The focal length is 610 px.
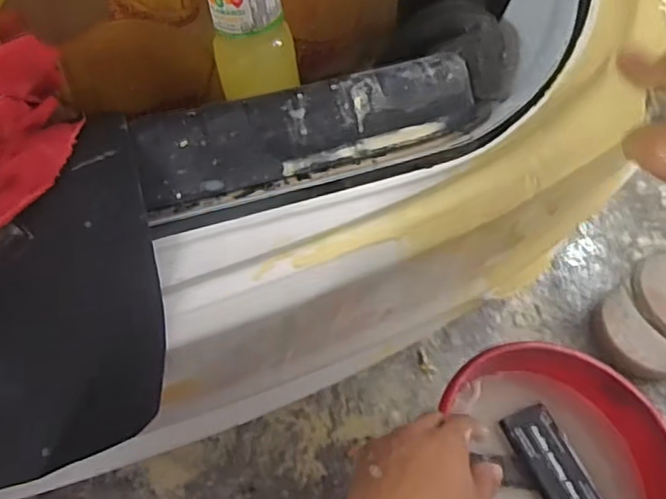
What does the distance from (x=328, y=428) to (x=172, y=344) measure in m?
0.719

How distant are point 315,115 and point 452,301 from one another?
244mm

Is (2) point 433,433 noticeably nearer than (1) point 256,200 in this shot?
No

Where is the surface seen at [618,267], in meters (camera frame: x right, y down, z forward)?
(0.486, 0.016, 1.215)

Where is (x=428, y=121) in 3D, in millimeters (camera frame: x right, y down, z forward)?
(58, -82, 393)

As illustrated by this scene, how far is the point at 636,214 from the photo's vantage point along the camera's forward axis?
4.246 ft

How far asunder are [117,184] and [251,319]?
0.110 metres

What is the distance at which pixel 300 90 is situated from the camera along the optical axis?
37.0cm

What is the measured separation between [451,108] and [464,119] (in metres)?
0.011

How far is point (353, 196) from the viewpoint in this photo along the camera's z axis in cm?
37.9

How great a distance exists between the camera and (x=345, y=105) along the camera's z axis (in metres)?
0.377

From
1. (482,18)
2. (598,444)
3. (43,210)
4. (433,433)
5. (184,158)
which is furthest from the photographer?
(598,444)

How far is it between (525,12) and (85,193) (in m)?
0.316

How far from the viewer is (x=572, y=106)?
40.9cm

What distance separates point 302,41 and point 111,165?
0.204 meters

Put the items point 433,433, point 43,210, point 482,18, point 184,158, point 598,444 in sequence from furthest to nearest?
point 598,444
point 433,433
point 482,18
point 184,158
point 43,210

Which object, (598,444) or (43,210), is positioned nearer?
(43,210)

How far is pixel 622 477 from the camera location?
88.7cm

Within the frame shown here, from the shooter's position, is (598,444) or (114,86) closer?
(114,86)

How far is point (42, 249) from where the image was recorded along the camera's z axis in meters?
0.311

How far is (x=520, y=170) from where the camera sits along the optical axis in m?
0.407

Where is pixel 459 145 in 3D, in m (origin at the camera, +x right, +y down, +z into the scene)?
(0.077, -0.067, 0.398)

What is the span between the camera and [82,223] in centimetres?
31.5
